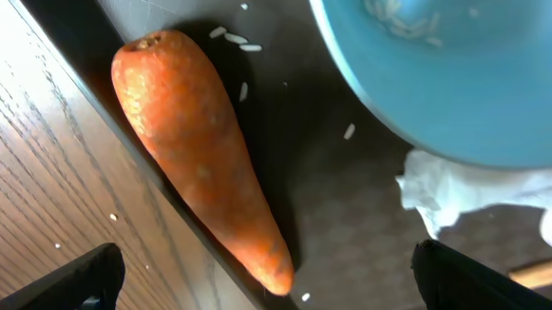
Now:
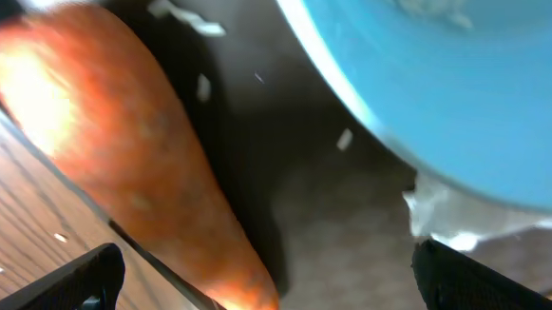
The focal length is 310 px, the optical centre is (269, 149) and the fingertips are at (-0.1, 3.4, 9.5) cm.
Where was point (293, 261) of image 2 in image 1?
[305, 238]
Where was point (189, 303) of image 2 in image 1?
[216, 274]
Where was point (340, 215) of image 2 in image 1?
[344, 195]
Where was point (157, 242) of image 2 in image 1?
[211, 206]
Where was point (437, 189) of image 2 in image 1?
[421, 170]
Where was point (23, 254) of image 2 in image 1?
[79, 232]
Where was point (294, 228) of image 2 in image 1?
[306, 207]
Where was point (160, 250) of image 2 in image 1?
[211, 213]
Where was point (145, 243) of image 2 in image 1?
[202, 207]
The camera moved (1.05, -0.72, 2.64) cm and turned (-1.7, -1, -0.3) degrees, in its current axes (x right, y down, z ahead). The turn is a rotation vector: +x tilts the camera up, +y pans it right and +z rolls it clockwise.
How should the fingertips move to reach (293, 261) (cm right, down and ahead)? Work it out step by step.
In image 1: (305, 238)
Lens distortion: small
Corrected for the turn = (305, 238) rotated by (1.7, 1, 0.3) degrees = (310, 229)
Parallax in y = 229 - 261 = -32 px
Pixels from centre = 229 - 149 = 80 px
Depth = (focal length * move down - pixels from centre * move ahead) / parallax = (310 * (-0.72) - 80 * 2.64) / (-32) = (-223.2 - 211.2) / (-32) = -434.4 / (-32) = 13.6 cm
Right of the camera = (x - centre x) * depth / focal length = (293 - 269) * 13.6 / 310 = 1.1 cm
Down from the camera = (y - centre y) * depth / focal length = (261 - 149) * 13.6 / 310 = 4.9 cm
Offset = (right, down, depth) - fingertips = (1.1, 4.9, 13.6) - (-0.1, 3.4, 9.5) = (1.2, 1.5, 4.1) cm
If I closed now, would that point be between the fingertips? no
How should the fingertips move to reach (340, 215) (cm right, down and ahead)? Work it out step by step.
In image 1: (344, 195)
Lens distortion: small
Corrected for the turn = (344, 195) rotated by (1.7, 1, 0.3) degrees = (349, 186)
Parallax in y = 186 - 215 = -29 px
Pixels from centre = 186 - 149 = 37 px
Depth = (focal length * move down - pixels from centre * move ahead) / parallax = (310 * (-0.72) - 37 * 2.64) / (-29) = (-223.2 - 97.68) / (-29) = -320.88 / (-29) = 11.1 cm
Right of the camera = (x - centre x) * depth / focal length = (340 - 269) * 11.1 / 310 = 2.5 cm
Down from the camera = (y - centre y) * depth / focal length = (215 - 149) * 11.1 / 310 = 2.4 cm
Offset = (right, down, depth) - fingertips = (2.5, 2.4, 11.1) - (-0.1, 3.4, 9.5) = (2.6, -1.0, 1.6) cm
If I closed now, would that point be between the fingertips? no
